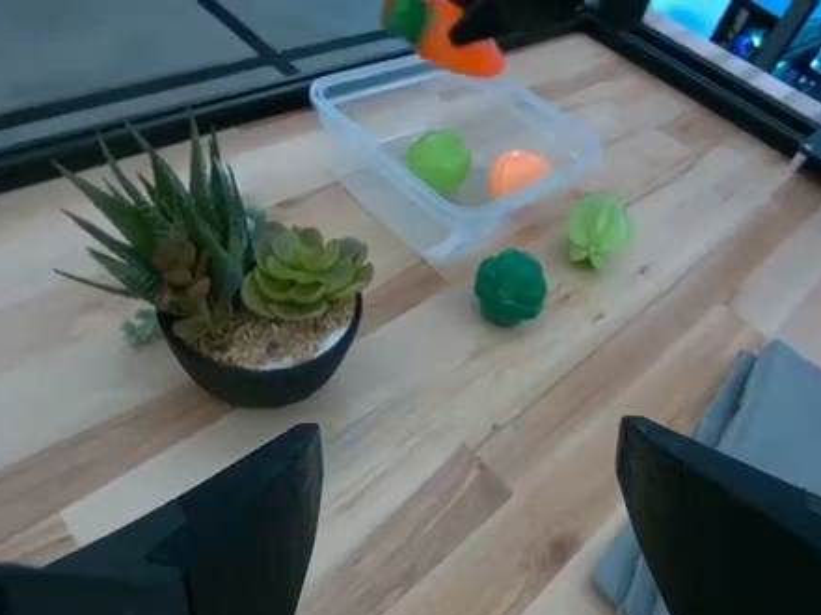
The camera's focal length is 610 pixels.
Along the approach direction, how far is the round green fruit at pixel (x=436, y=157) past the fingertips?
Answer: 37.4 cm
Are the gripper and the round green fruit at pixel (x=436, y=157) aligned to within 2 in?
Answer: Yes
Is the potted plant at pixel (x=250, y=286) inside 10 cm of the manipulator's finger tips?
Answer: No
